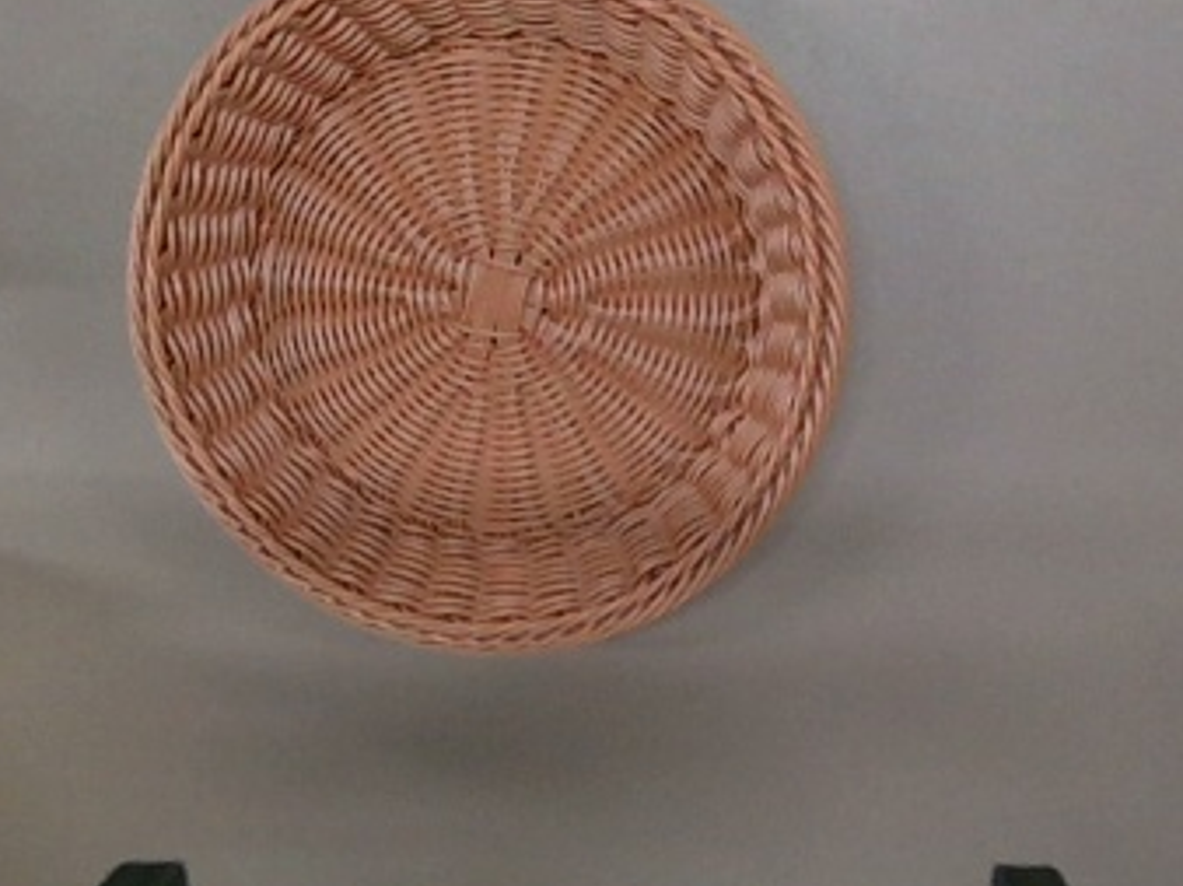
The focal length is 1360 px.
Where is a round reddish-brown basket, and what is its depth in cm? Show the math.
Location: (495, 274)
Endpoints: (131, 287), (845, 287)
Size in pixels = 845 - 131 = 714 px
Actual size ≈ 29.0 cm
Depth = focal length · actual size / size in pixels = 1360 · 29.0 / 714 = 55.2 cm
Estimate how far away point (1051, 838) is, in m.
0.641
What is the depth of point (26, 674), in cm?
63.7
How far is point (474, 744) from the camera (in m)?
0.638
